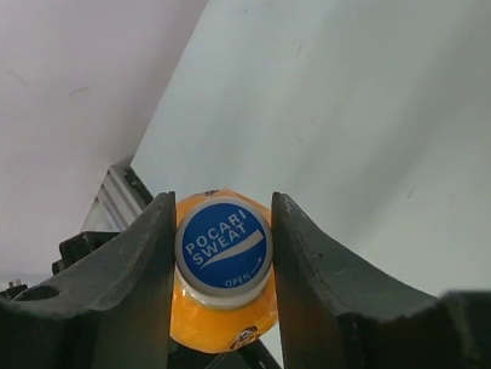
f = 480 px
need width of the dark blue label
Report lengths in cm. About 2.3 centimetres.
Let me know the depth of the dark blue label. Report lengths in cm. About 13.1 centimetres.
